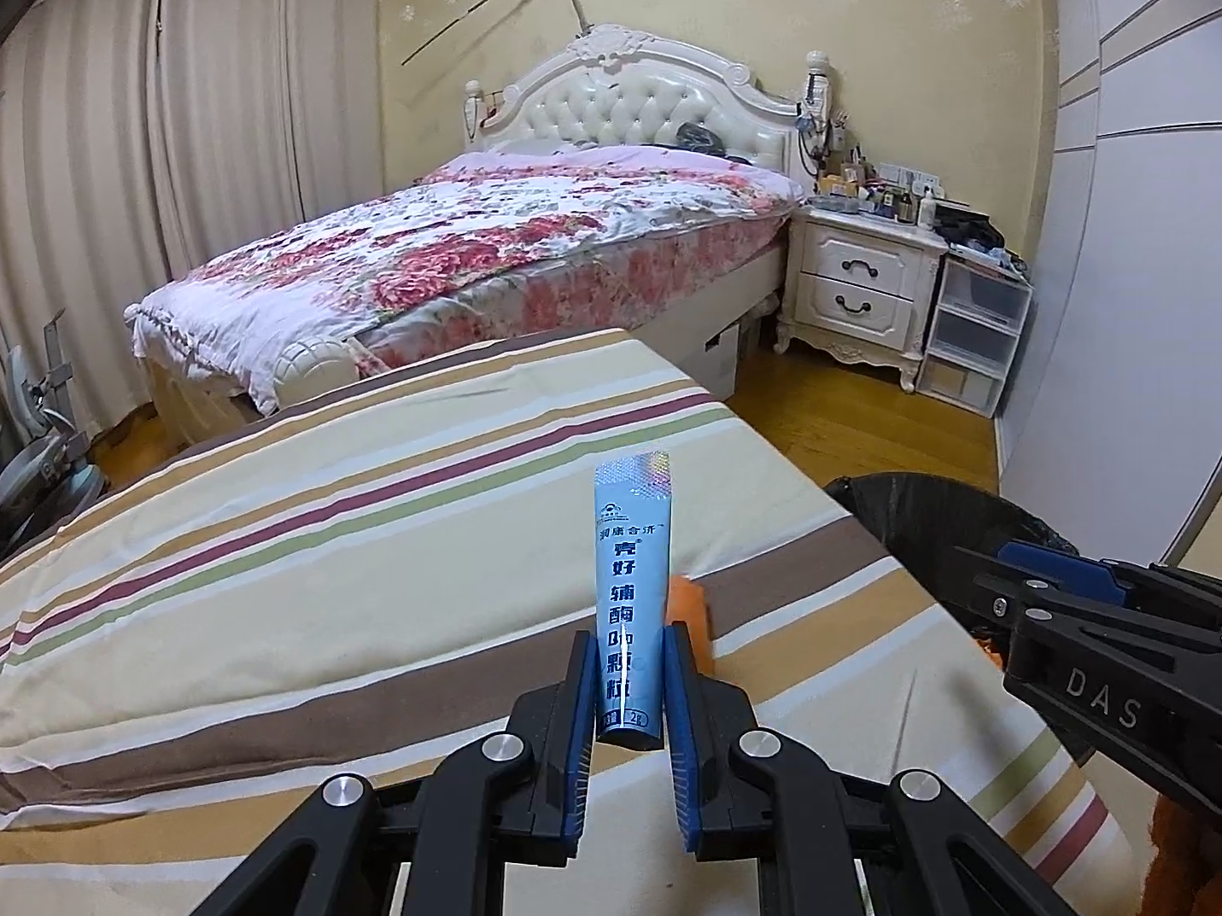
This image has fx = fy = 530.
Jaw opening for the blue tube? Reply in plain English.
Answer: My estimate is 1.7 cm.
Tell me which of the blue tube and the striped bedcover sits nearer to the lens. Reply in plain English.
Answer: The closer one is the blue tube.
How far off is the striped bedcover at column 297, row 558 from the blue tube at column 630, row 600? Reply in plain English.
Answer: About 19.8 cm, straight-line.
